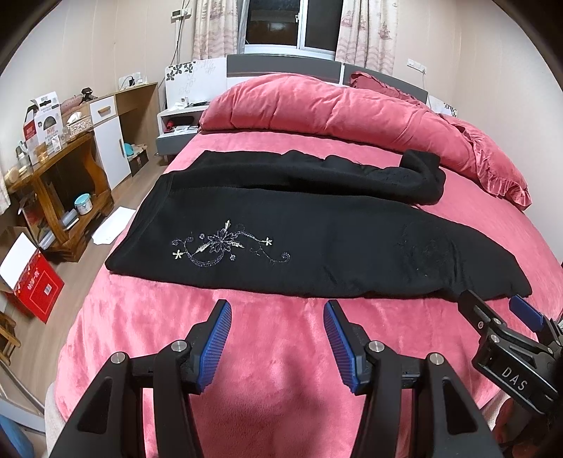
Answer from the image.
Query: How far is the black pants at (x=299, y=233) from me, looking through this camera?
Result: The range from the camera to the black pants at (x=299, y=233) is 0.301 m.
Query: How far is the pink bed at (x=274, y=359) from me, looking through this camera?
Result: The range from the camera to the pink bed at (x=274, y=359) is 0.190 m.
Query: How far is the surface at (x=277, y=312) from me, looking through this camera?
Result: The range from the camera to the surface at (x=277, y=312) is 0.228 m.
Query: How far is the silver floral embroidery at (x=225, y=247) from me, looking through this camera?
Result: The range from the camera to the silver floral embroidery at (x=225, y=247) is 0.276 m.
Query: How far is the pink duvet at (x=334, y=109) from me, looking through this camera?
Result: The range from the camera to the pink duvet at (x=334, y=109) is 0.588 m.
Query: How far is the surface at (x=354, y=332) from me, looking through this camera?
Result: The range from the camera to the surface at (x=354, y=332) is 0.085 m.
